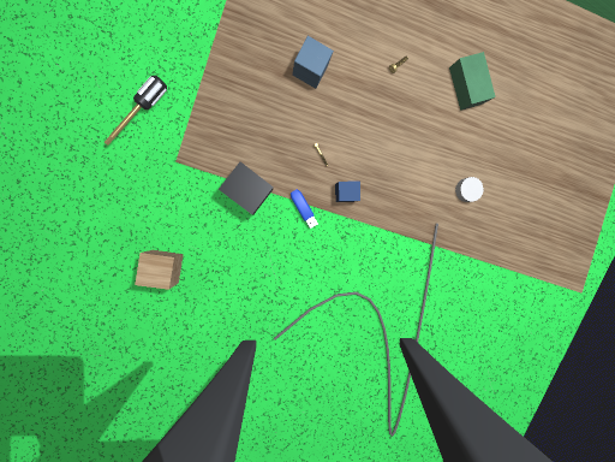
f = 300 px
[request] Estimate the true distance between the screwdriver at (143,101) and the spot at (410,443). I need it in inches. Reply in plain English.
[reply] A string stretched from the screwdriver at (143,101) to the spot at (410,443) would measure 22.5 inches.
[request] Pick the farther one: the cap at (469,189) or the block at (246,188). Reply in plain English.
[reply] Of the cap at (469,189) and the block at (246,188), the one with the larger depth is the cap.
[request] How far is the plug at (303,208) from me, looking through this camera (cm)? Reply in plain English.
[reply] The depth of the plug at (303,208) is 39.1 centimetres.
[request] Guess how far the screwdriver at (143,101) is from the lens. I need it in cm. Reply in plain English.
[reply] Seen from the camera, the screwdriver at (143,101) lies at a depth of 35.3 centimetres.
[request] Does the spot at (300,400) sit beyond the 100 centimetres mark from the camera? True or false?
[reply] False
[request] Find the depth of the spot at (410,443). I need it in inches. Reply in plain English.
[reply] The estimated depth of the spot at (410,443) from the camera is 16.8 inches.
